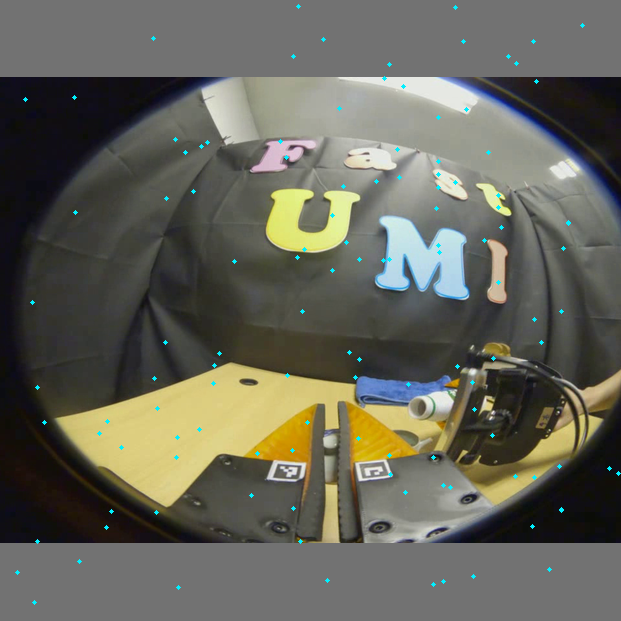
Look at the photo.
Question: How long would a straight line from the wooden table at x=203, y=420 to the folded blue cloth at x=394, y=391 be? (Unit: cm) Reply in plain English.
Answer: The distance is about 51.0 centimeters.

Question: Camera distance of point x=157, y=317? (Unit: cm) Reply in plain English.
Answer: Looks like 67.4 centimeters.

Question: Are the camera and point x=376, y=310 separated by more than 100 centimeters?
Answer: no

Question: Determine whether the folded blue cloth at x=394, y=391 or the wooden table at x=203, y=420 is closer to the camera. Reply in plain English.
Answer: The wooden table is closer to the camera.

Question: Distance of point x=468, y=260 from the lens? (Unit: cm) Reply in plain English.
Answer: Close to 63.2 centimeters.

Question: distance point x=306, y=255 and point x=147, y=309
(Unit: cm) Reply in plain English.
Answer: Looks like 69.5 centimeters.

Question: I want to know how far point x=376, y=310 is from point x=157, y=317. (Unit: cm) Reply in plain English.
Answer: Estimated: 84.6 centimeters.

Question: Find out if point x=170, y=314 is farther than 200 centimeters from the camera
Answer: no

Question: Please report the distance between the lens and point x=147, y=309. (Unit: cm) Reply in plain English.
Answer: Looks like 66.5 centimeters.

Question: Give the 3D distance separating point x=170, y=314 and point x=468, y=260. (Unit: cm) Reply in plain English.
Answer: They're about 122.4 centimeters apart.

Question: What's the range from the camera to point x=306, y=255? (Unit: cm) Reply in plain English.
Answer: Roughly 69.9 centimeters from the viewpoint.

